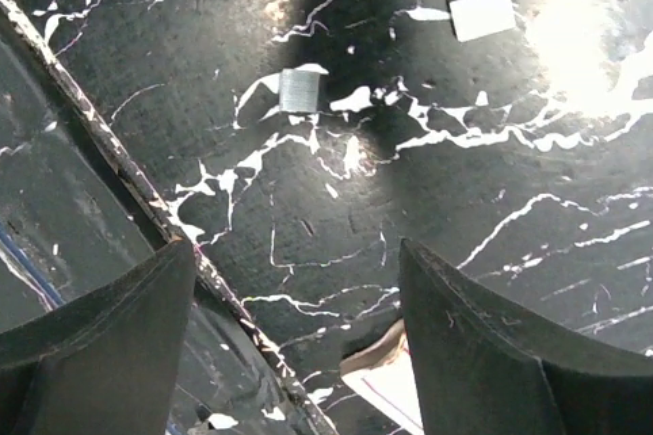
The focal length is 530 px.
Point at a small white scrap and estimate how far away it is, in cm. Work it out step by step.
Position in the image: (481, 14)
Endpoints: (453, 22), (510, 5)
Apparent size = sqrt((510 - 453)**2 + (22 - 5)**2) = 59 px
Physical size ~ 1.7 cm
Distance from the camera = focal length * physical size / apparent size = 530 * 1.7 / 59 = 15.3 cm
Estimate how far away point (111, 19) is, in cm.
18.4
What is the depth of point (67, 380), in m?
0.070
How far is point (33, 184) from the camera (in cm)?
22.5
